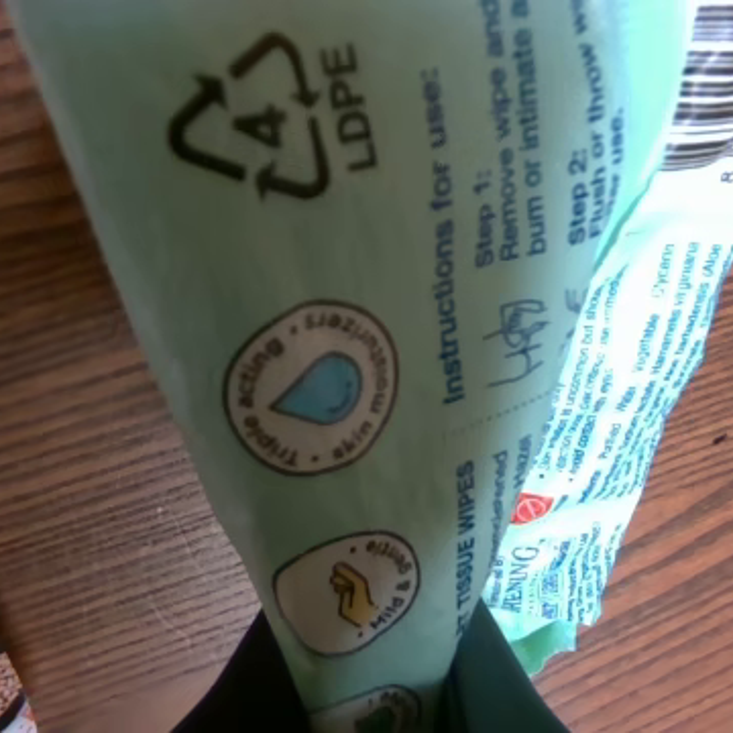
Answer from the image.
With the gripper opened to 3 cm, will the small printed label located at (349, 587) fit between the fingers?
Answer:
yes
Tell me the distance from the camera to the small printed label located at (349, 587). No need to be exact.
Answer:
6 cm
